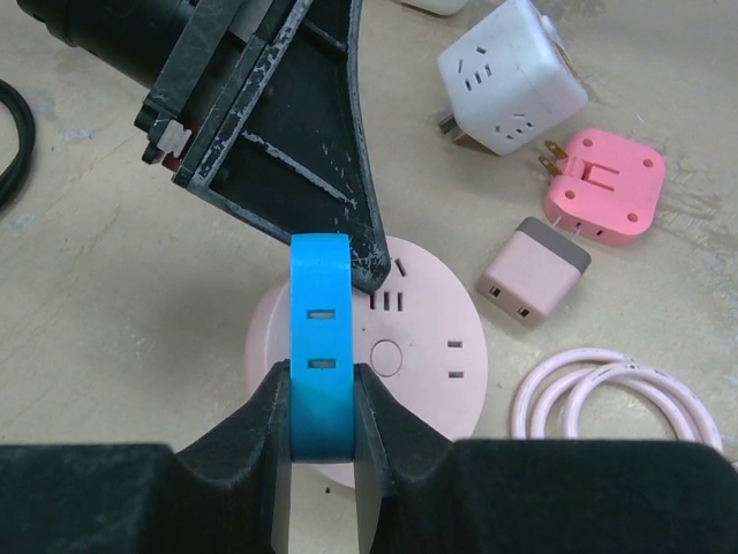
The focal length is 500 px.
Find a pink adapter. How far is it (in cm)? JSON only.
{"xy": [608, 170], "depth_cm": 29.1}
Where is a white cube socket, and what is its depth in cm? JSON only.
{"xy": [517, 92], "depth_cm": 25.7}
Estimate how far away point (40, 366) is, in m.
0.273
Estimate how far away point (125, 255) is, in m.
0.297
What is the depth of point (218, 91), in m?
0.154
